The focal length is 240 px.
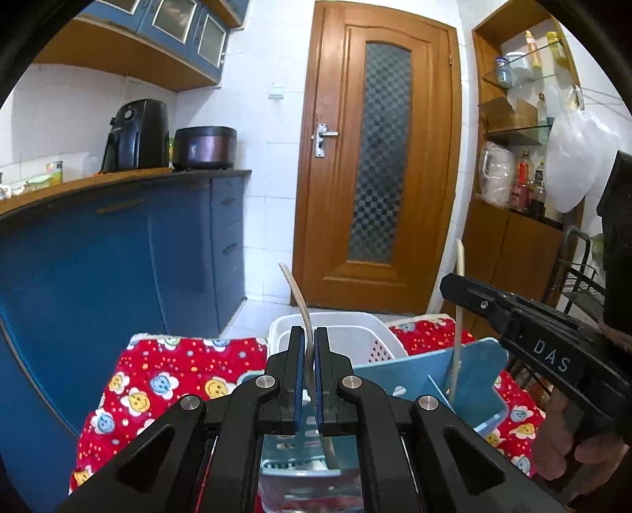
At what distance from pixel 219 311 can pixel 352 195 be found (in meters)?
0.885

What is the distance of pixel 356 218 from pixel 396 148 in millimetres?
438

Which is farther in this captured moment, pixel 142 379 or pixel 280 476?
pixel 142 379

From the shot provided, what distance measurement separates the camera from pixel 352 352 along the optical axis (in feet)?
0.958

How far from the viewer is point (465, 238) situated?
3.547ft

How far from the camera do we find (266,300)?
4.991ft

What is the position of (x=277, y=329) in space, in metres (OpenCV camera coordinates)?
(-0.036, 0.062, 0.251)

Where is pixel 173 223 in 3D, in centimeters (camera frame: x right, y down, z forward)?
(-42.7, -14.5, 66.5)

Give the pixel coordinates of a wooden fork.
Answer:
[298,300]

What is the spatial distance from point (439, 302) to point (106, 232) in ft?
5.293

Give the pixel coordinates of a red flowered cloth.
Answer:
(178, 375)

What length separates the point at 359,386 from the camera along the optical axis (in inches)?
2.75

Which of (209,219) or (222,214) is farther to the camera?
(222,214)

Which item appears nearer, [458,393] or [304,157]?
[458,393]

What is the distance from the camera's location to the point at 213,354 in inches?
11.69

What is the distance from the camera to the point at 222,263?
3.607 ft

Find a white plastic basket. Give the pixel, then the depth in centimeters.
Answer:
[336, 336], 28.6 centimeters

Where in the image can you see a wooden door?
(379, 158)

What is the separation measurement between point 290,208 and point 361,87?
775 mm

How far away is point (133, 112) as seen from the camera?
52.8 cm

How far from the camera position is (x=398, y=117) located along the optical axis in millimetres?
1033

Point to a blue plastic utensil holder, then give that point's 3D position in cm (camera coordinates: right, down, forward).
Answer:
(466, 375), at (13.0, 8.8, 16.0)
